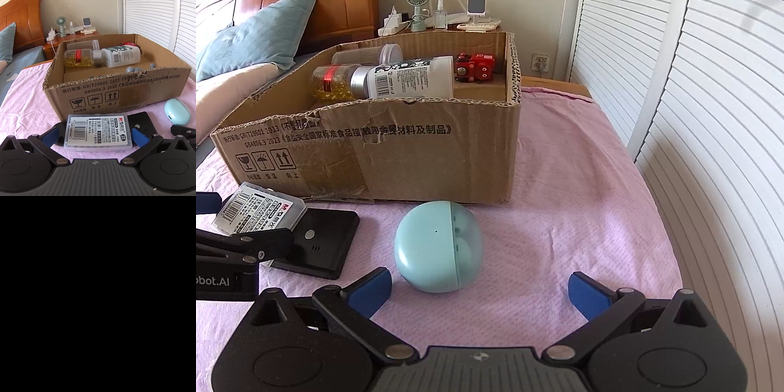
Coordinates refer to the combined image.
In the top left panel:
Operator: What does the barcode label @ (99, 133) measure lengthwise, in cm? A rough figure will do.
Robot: 8cm
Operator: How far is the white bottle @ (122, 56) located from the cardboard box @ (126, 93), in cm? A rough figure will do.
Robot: 12cm
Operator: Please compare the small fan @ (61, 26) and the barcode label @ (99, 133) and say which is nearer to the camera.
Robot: the barcode label
